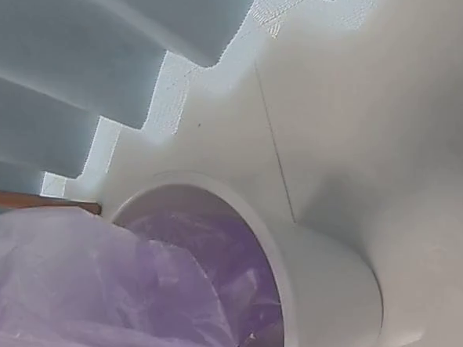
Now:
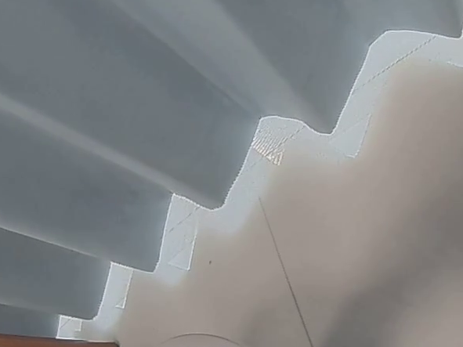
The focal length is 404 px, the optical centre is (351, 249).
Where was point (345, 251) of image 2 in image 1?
[336, 122]
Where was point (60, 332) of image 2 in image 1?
[44, 190]
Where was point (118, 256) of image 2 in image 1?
[108, 110]
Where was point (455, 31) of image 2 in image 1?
out of view
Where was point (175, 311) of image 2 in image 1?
[159, 172]
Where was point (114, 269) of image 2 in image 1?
[103, 124]
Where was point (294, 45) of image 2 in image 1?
out of view
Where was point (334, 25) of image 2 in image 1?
out of view
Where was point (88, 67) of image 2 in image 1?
out of view
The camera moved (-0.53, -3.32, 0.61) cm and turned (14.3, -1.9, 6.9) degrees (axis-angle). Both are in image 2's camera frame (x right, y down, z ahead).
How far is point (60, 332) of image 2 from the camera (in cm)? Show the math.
In image 1: (44, 190)
Lens distortion: too large to triangulate
Depth ≈ 75.7 cm
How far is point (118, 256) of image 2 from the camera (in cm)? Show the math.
In image 1: (108, 110)
Lens distortion: too large to triangulate
Depth ≈ 58.1 cm
